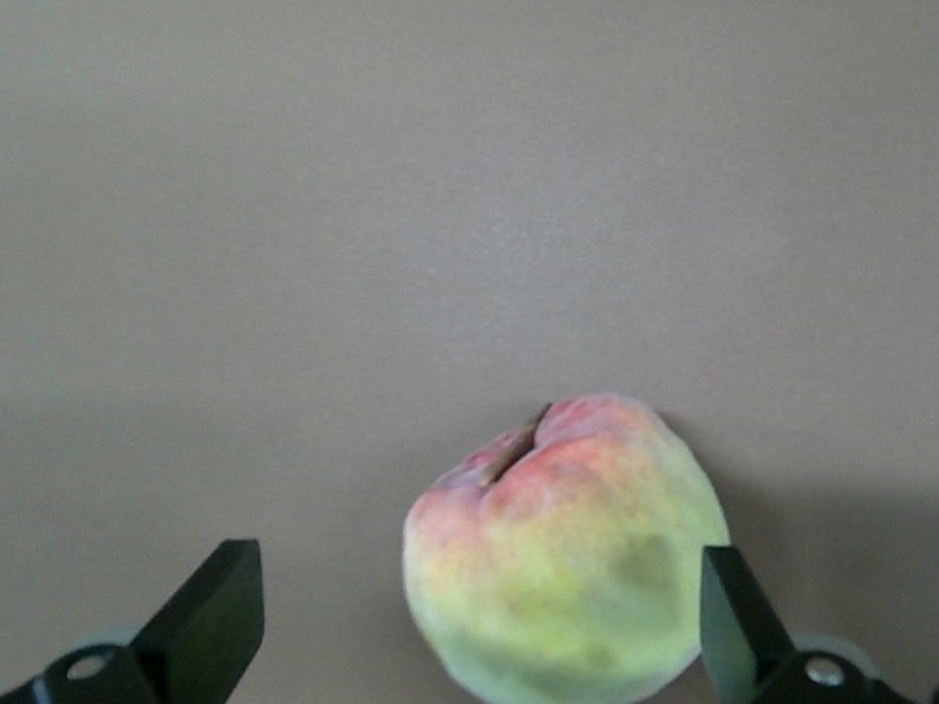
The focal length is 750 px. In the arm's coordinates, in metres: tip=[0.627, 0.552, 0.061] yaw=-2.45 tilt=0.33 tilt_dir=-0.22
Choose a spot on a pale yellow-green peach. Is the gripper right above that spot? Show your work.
Pale yellow-green peach: pixel (563, 556)
Where the gripper would land: (487, 562)
Error right in the picture ≈ 0.018 m
Error up in the picture ≈ 0.002 m
Picture right, in the arm's axes = (cos(yaw), sin(yaw)) = (cos(-2.45), sin(-2.45)) = (-0.770, -0.638)
Picture up, in the arm's axes = (-sin(yaw), cos(yaw)) = (0.638, -0.770)
Move = error right × picture right + error up × picture up = 0.018 × (-0.770, -0.638) + 0.002 × (0.638, -0.770) = (-0.013, -0.013) m
New position = tip + move = (0.627, 0.552) + (-0.013, -0.013) = (0.614, 0.539) m
Distance to move = √((-0.013)² + (-0.013)²) = 0.018 m
Lined up (within 0.02 m)? 0.018 < 0.02, so yes
